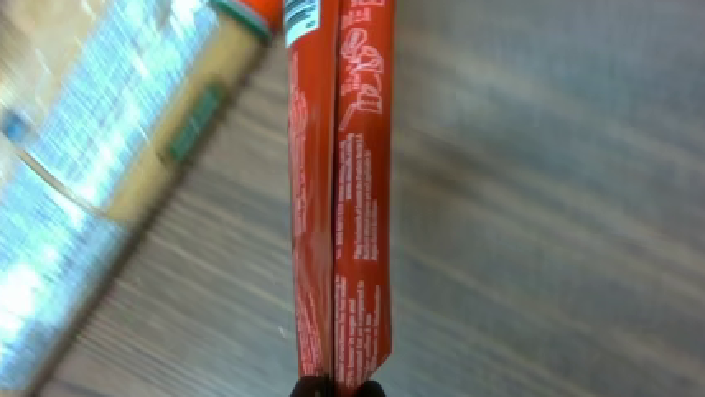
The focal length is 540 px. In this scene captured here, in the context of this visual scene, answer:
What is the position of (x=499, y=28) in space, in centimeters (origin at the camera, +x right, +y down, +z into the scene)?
(4.7, -5.4, 17.3)

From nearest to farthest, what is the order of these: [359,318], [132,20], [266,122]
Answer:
[359,318]
[132,20]
[266,122]

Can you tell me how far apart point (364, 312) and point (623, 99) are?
124 millimetres

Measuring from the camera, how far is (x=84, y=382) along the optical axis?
214mm

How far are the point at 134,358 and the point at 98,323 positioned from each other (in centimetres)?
2.0

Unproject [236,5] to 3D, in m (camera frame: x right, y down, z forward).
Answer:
(-0.036, -0.060, 0.167)

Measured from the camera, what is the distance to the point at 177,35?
0.541 ft

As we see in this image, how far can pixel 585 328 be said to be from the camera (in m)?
0.172

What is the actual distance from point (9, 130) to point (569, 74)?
18.5cm

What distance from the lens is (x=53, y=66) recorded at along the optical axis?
172 mm

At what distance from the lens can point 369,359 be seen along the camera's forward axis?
0.086 meters

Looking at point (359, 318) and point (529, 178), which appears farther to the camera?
point (529, 178)

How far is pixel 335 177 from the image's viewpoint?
91 mm

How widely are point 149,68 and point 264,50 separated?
0.041 meters

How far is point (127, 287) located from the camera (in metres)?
0.207

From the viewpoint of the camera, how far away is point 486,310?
0.585 ft

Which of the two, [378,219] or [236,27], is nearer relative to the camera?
[378,219]

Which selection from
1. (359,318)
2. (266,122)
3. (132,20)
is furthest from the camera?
(266,122)

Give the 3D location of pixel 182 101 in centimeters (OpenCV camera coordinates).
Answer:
(-5.5, -3.1, 17.2)

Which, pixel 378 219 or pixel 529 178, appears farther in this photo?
pixel 529 178

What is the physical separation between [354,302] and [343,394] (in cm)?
1.5

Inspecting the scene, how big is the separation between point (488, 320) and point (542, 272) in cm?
2.4

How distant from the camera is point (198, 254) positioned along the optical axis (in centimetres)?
20.0
